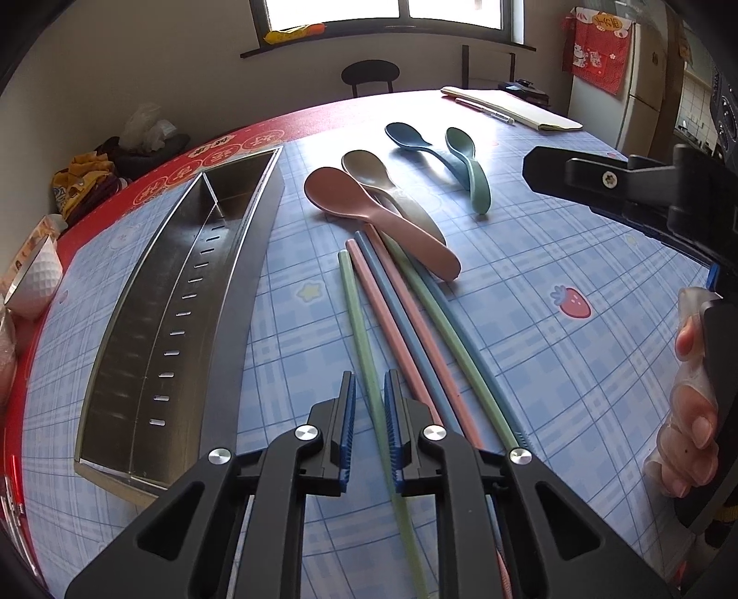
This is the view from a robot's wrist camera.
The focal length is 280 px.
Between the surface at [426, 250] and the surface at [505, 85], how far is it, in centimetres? 140.3 centimetres.
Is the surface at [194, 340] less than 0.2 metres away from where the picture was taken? Yes.
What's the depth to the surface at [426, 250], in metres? 0.161 metres.
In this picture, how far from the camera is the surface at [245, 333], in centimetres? 15.1 centimetres.
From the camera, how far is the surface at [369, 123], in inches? 14.0 inches.
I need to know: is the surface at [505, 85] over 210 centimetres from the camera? No.
